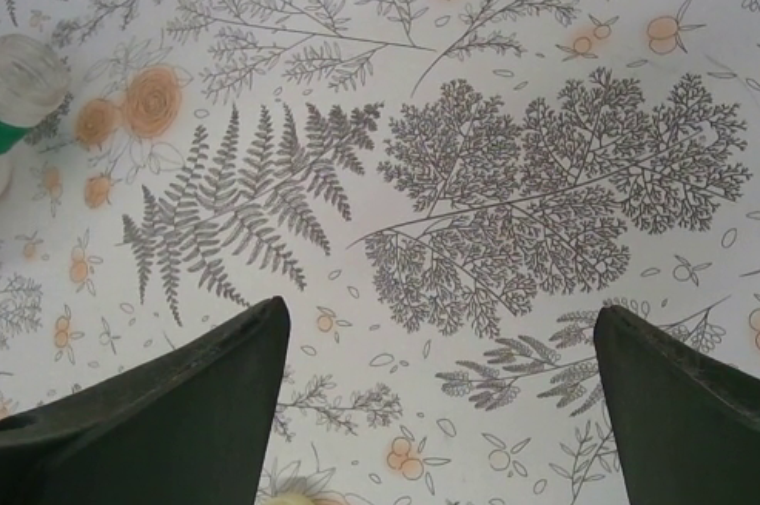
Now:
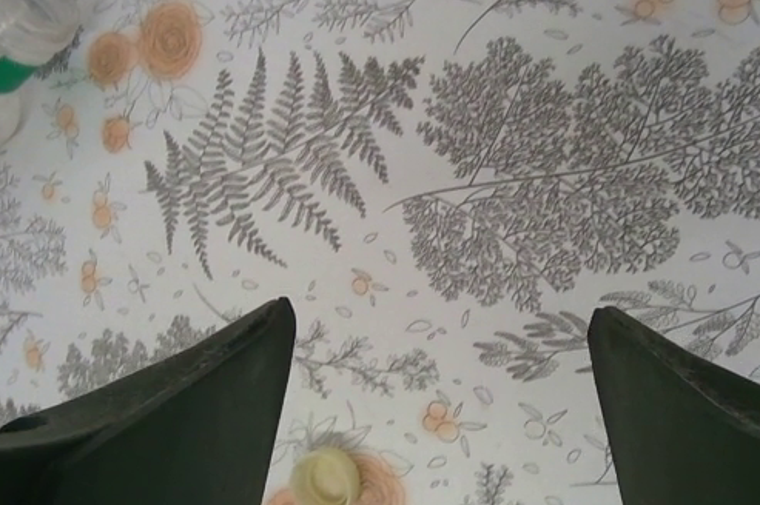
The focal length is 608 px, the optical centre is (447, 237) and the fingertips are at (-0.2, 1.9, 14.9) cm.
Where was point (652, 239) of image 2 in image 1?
[604, 257]
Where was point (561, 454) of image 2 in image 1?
[527, 486]
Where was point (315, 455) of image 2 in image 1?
[279, 502]
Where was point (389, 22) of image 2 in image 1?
[351, 72]
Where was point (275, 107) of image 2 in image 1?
[246, 156]
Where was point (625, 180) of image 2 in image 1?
[574, 203]
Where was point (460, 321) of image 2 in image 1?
[421, 352]
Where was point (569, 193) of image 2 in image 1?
[522, 218]
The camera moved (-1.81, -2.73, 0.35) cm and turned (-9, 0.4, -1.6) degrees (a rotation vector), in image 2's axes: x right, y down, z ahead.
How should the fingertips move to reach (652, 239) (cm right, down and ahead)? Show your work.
In image 1: (604, 257)
Lens distortion: small
With the camera's turn undone = (604, 257) rotated by (9, -0.4, 1.6) degrees = (601, 166)
Disparity in y = 166 - 239 = -73 px
Pixels from centre = 166 - 237 = -71 px
Depth = (focal length * move down - pixels from centre * move ahead) / disparity = (608 * (-2.73) - (-71) * 0.35) / (-73) = (-1659.84 - (-24.85)) / (-73) = -1634.99 / (-73) = 22.4 cm
Right of the camera = (x - centre x) * depth / focal length = (652 - 447) * 22.4 / 608 = 7.6 cm
Down from the camera = (y - centre y) * depth / focal length = (239 - 237) * 22.4 / 608 = 0.1 cm
From the fingertips = (right, down, depth) - fingertips = (7.6, 0.1, 22.4) - (-0.2, 1.9, 14.9) = (7.8, -1.8, 7.5) cm
If I closed now, would that point be between the fingertips? no
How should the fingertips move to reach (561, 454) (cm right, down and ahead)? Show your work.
In image 1: (527, 486)
Lens distortion: small
With the camera's turn undone = (527, 486) rotated by (9, -0.4, 1.6) degrees = (513, 382)
Disparity in y = 382 - 454 = -72 px
Pixels from centre = 382 - 237 = 145 px
Depth = (focal length * move down - pixels from centre * move ahead) / disparity = (608 * (-2.73) - 145 * 0.35) / (-72) = (-1659.84 - 50.75) / (-72) = -1710.59 / (-72) = 23.8 cm
Right of the camera = (x - centre x) * depth / focal length = (561 - 447) * 23.8 / 608 = 4.5 cm
Down from the camera = (y - centre y) * depth / focal length = (454 - 237) * 23.8 / 608 = 8.5 cm
From the fingertips = (right, down, depth) - fingertips = (4.5, 8.5, 23.8) - (-0.2, 1.9, 14.9) = (4.7, 6.6, 8.9) cm
If I closed now, would that point be between the fingertips? no
